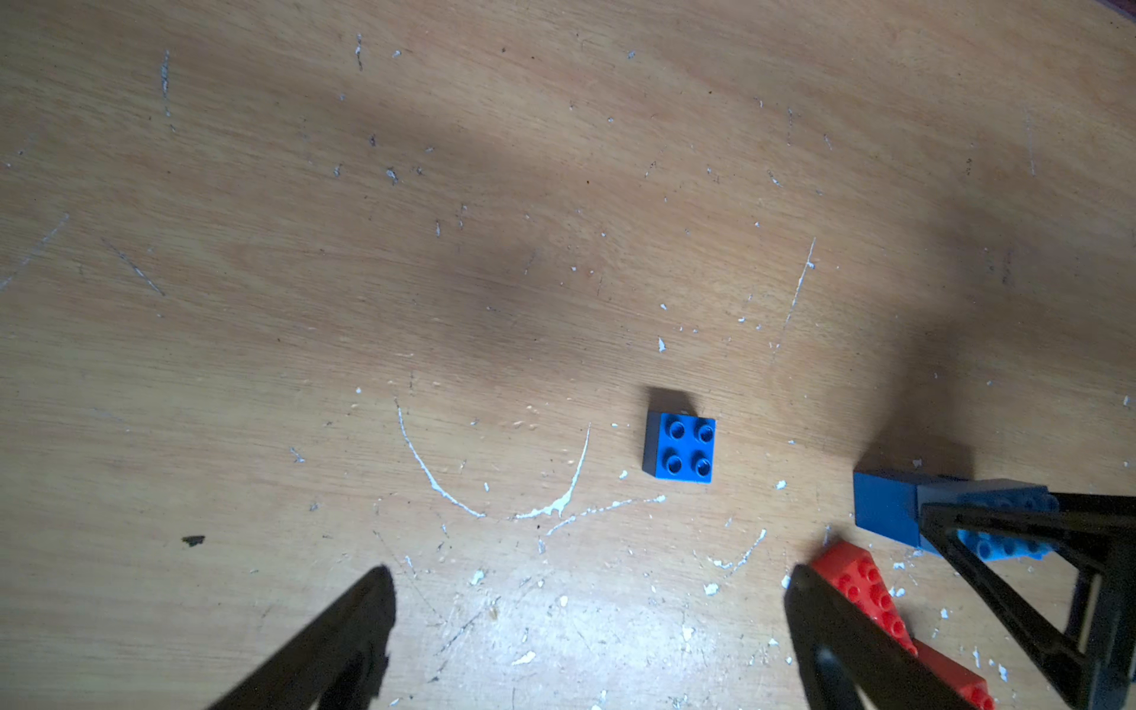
[request] What's the distance from my viewpoint to the dark blue brick at pixel <680, 437>? Reply in plain English.
[reply] The depth of the dark blue brick at pixel <680, 437> is 8.2 inches.
[request] Quick check: width of the dark blue brick at pixel <680, 437>? Reply in plain English.
[reply] From the image, the width of the dark blue brick at pixel <680, 437> is estimated at 1.4 inches.
